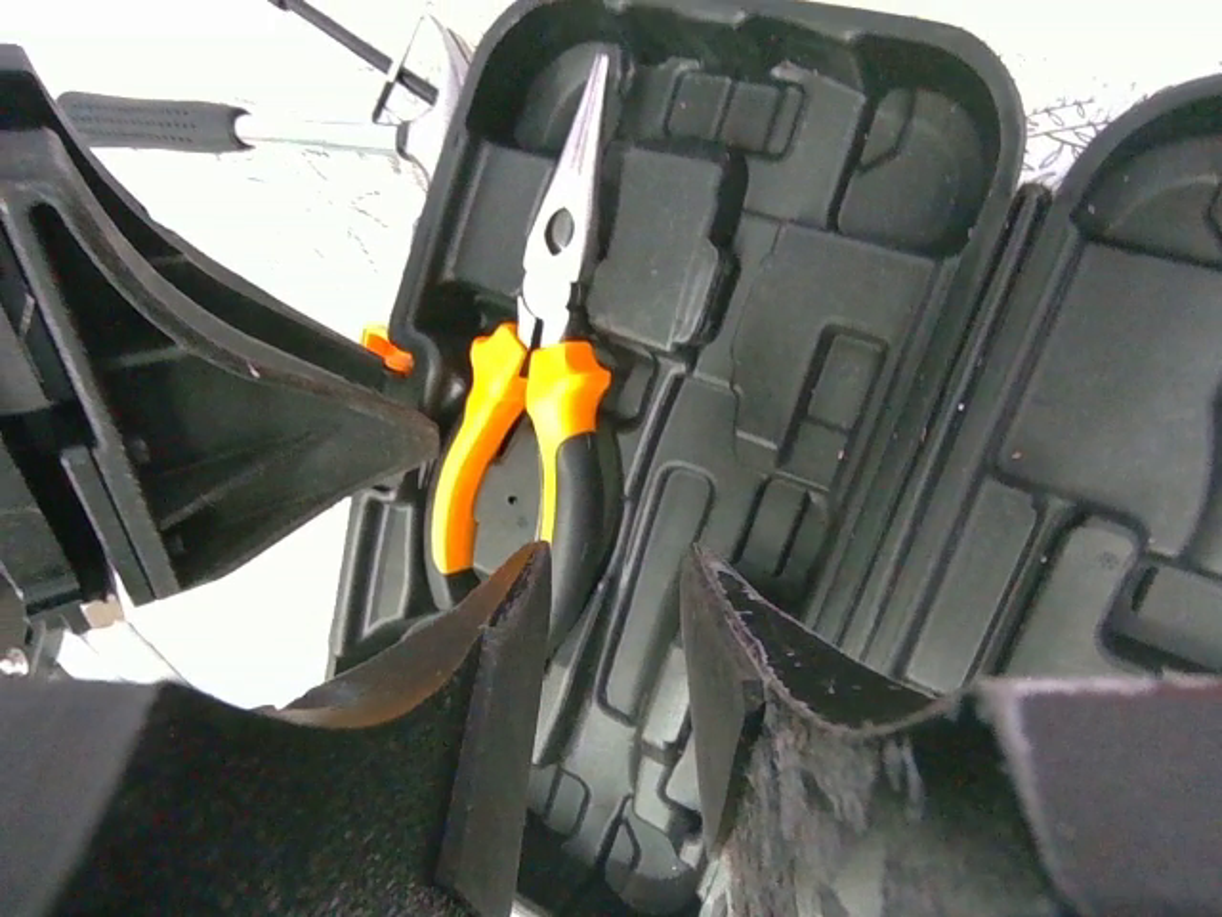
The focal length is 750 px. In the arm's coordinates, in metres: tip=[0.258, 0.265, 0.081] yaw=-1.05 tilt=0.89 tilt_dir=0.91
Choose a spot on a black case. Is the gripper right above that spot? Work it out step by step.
Black case: at (913, 390)
Going straight down, the gripper lands at: (713, 519)
Offset right in the image ≈ 0.051 m
Offset up in the image ≈ 0.034 m
Image right, in the arm's axes = (cos(yaw), sin(yaw)) = (cos(-1.05), sin(-1.05)) = (0.498, -0.867)
Image up, in the arm's axes = (-sin(yaw), cos(yaw)) = (0.867, 0.498)
Move = offset right * image right + offset up * image up = 0.051 * (0.498, -0.867) + 0.034 * (0.867, 0.498) = (0.055, -0.027) m
New position = tip + move = (0.258, 0.265) + (0.055, -0.027) = (0.313, 0.238) m
Distance to move = sqrt(0.055^2 + (-0.027)^2) = 0.061 m
Lined up (within 0.02 m)? 0.061 >= 0.02, so no
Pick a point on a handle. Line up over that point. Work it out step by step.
Handle: at (104, 119)
Going straight down, the gripper lands at: (713, 519)
Offset right in the image ≈ -0.253 m
Offset up in the image ≈ 0.146 m
Image right, in the arm's axes = (cos(yaw), sin(yaw)) = (cos(-1.05), sin(-1.05)) = (0.498, -0.867)
Image up, in the arm's axes = (-sin(yaw), cos(yaw)) = (0.867, 0.498)
Move = offset right * image right + offset up * image up = -0.253 * (0.498, -0.867) + 0.146 * (0.867, 0.498) = (0.001, 0.292) m
New position = tip + move = (0.258, 0.265) + (0.001, 0.292) = (0.259, 0.557) m
Distance to move = sqrt(0.001^2 + 0.292^2) = 0.292 m
Already lined up (within 0.02 m)? 0.292 >= 0.02, so no
